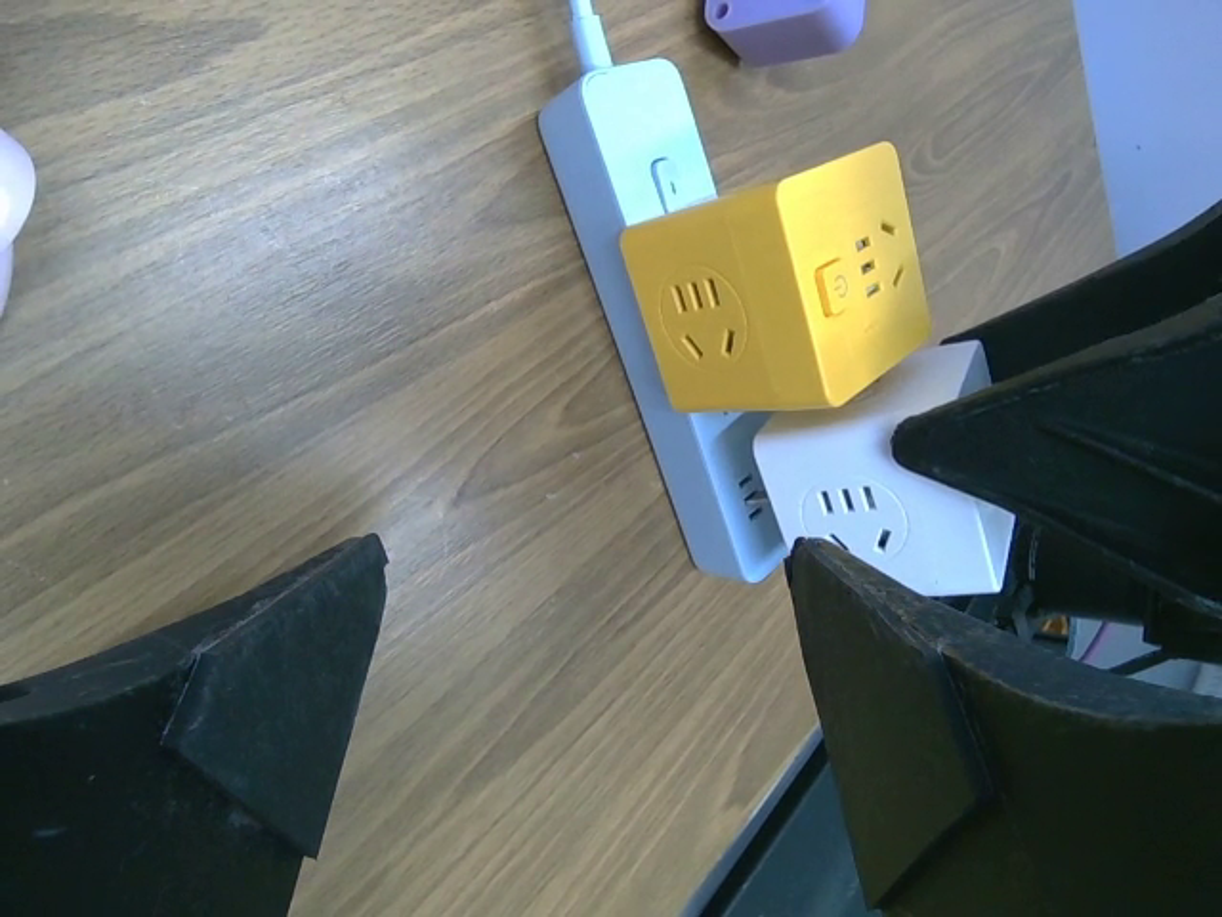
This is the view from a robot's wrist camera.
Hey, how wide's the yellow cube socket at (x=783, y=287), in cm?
From the image, the width of the yellow cube socket at (x=783, y=287) is estimated at 8.0 centimeters.

